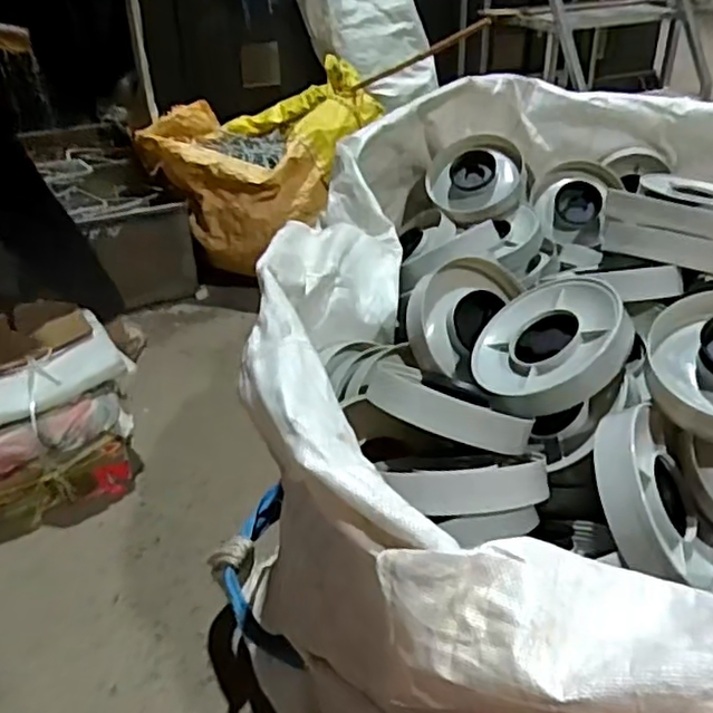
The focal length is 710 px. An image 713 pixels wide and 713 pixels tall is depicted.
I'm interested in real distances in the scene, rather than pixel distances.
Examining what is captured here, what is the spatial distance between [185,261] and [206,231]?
162 mm

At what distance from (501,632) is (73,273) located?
136.1 centimetres

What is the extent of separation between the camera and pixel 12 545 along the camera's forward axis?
129.8cm

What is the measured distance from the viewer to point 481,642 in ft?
1.305

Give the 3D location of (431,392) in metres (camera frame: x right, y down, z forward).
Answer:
(0.070, 0.033, 0.658)

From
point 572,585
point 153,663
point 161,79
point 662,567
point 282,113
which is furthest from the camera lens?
point 161,79

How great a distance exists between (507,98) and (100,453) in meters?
0.991

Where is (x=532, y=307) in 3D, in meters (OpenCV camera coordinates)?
(0.188, -0.052, 0.753)

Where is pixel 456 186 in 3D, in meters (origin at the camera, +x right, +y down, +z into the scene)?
(0.167, -0.282, 1.173)

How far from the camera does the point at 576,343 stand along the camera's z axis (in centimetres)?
67.8

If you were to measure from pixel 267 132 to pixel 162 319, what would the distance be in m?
0.669

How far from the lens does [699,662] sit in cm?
34.4

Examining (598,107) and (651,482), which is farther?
(598,107)

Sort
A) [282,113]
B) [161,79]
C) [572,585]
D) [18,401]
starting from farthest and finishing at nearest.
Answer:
1. [161,79]
2. [282,113]
3. [18,401]
4. [572,585]

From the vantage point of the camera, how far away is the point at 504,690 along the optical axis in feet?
1.246

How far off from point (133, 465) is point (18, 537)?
0.241 meters

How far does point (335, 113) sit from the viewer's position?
75.51 inches

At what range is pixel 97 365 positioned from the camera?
131.6 centimetres

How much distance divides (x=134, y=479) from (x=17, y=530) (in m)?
0.223

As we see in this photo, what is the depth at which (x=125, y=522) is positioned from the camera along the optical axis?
1323mm

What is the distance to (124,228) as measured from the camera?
1.912 meters

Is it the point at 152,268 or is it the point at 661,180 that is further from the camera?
the point at 152,268

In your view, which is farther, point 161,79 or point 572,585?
point 161,79
